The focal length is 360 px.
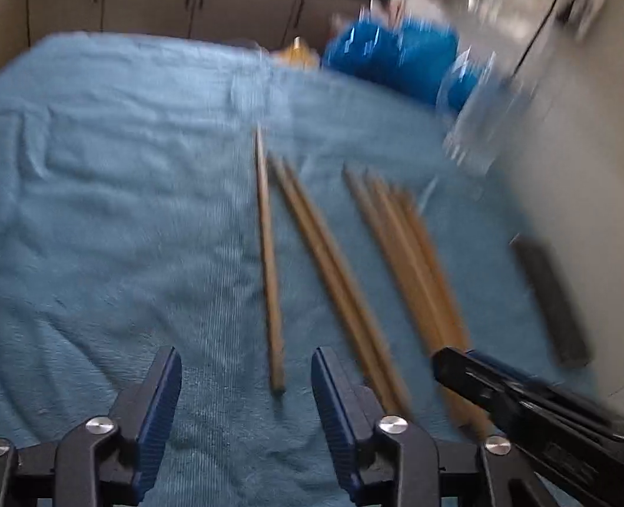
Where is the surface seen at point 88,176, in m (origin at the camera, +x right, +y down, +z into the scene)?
(-0.159, -0.057, 0.221)

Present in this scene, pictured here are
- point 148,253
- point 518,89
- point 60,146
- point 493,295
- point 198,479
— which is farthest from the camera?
point 518,89

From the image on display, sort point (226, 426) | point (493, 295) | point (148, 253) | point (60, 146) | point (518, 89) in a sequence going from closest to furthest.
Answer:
point (226, 426) < point (148, 253) < point (60, 146) < point (493, 295) < point (518, 89)

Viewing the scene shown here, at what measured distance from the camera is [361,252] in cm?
27.1

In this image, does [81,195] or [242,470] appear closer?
[242,470]

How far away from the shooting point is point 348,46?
0.698 meters

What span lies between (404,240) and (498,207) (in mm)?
215

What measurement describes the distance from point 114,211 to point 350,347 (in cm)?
17.6

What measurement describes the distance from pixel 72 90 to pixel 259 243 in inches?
10.30

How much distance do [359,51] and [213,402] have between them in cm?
73.3

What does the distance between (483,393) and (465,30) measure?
0.914 meters

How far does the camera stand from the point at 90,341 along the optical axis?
15.6cm

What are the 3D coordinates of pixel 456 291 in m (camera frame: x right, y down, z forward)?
(0.122, 0.031, 0.286)

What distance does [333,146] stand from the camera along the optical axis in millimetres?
355

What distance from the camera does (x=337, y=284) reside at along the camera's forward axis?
24.0cm

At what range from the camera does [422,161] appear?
1.348ft

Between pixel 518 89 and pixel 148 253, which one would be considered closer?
pixel 148 253

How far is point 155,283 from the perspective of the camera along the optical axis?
0.192m

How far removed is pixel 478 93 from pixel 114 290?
481 mm

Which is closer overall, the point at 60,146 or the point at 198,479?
the point at 198,479

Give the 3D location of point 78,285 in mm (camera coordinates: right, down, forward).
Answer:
(-129, 18, 171)

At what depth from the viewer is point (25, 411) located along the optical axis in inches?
4.66

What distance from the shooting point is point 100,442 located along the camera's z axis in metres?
0.063
